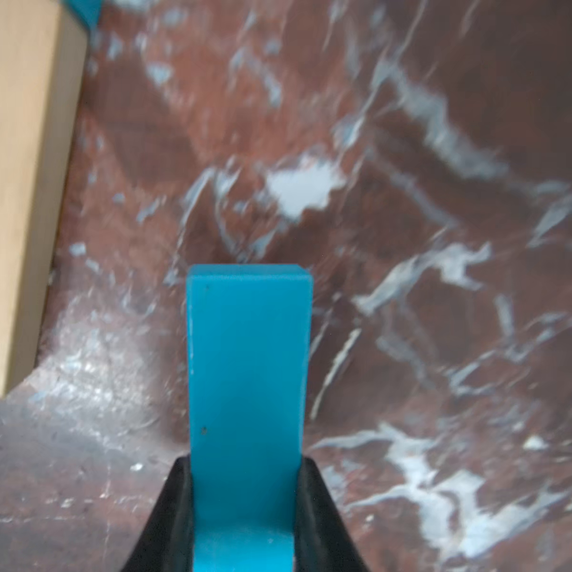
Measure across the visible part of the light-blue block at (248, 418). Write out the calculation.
True span ≈ 2.8 cm
Opposite edges: (189, 418), (302, 418)
Span in the image = 302 - 189 = 113 px
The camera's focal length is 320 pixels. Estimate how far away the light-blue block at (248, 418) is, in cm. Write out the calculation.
Distance = focal length × true span / span in the image = 320 × 2.8 / 113 = 7.9 cm
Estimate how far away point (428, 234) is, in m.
0.096
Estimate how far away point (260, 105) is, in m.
0.086
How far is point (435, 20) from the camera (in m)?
0.083
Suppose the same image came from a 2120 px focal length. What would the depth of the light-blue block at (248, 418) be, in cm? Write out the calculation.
Distance = focal length × true span / span in the image = 2120 × 2.8 / 113 = 52.5 cm
